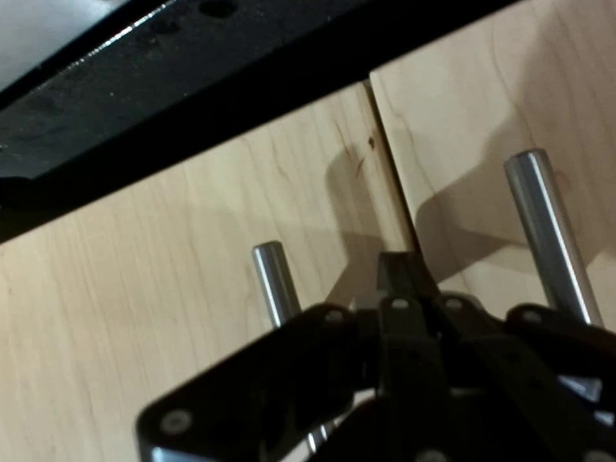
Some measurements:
Query: How far away does pixel <224, 233> sit from the point where this was shot? (in centimetres) A rough figure will do. Don't use digits.
Result: Twenty-one centimetres.
Query: How long would a straight line from pixel <38, 243> to pixel <346, 210> be? (in centimetres) A rough figure will do. Don't use digits.
Result: Nineteen centimetres.
Query: what's the real distance pixel <477, 295> to pixel <467, 177>
(in centimetres) A rough figure will do. Don't use digits.
Result: Four centimetres.
Query: What's the camera depth reading for pixel <467, 177>? (in centimetres) A rough figure will do. Don't use digits.
Result: Sixteen centimetres.
Query: Compare the depth of pixel <346, 210> and pixel <126, 325>; which is closer to the camera?
Result: Pixel <346, 210>.
